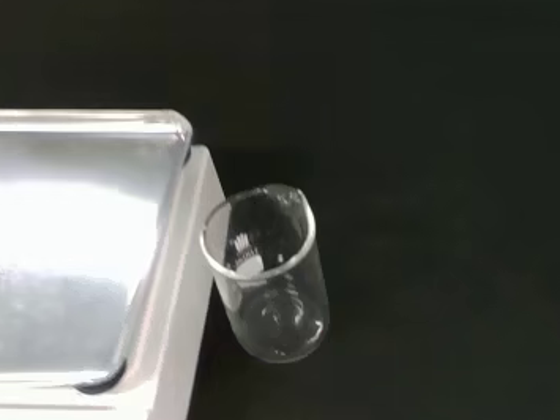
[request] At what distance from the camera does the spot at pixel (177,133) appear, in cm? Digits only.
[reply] 48.4
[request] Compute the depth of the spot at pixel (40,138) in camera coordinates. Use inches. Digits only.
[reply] 19.6
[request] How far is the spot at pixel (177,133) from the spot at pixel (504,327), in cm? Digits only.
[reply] 18.7
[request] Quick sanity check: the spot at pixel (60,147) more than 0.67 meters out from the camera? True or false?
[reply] False
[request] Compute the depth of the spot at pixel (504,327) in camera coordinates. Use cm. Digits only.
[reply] 46.9
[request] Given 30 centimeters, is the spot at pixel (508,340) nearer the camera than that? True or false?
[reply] False
